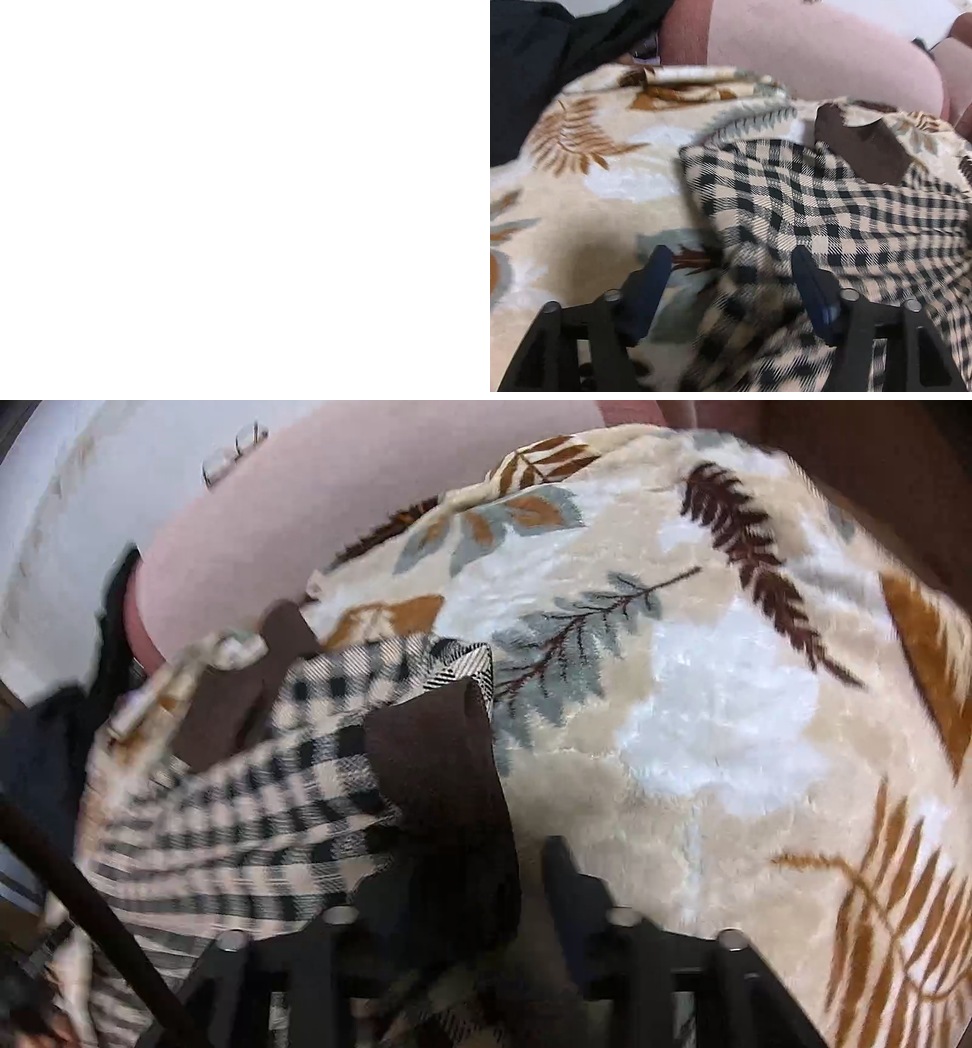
Estimate the distance between the camera and the black-and-cream checked garment located at (828,208). Use meters. Reply in plain English.
Answer: About 0.208 m.
Looking at this photo, would you say the surface at (919,270) is nearer to the camera than the pink cushion located at (808,47)?
Answer: Yes
camera to the leaf-print blanket located at (558,178) distance pls
Use meters. Reply in plain English.
Answer: 0.185 m.
